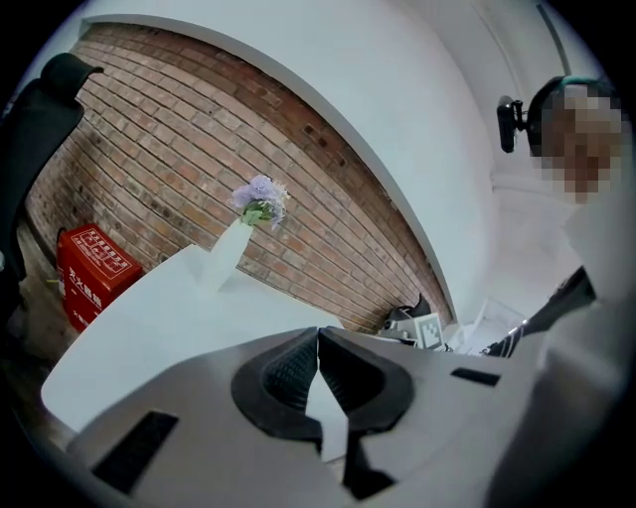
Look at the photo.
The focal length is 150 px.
I'd like the distance from the camera to pixel column 215, row 348. In cm, please. A rough figure will do. Leave out the unit.
=> 24
Roughly how far is pixel column 282, row 263 from pixel column 273, row 267 in the actual scene in cm? A rough figure will do. Leave out the unit.
=> 4
how far away is pixel column 435, row 363 from the camera in this shot
In cm, please. A rough figure will do. Leave out the unit.
=> 5
How far is it from pixel column 334, row 269 over to pixel column 428, row 332 in cm? A rough figure will do. Leave out the unit.
=> 57
What is the distance between the camera and pixel column 398, row 260 in cm? A rough figure will do. Leave out the unit.
=> 92
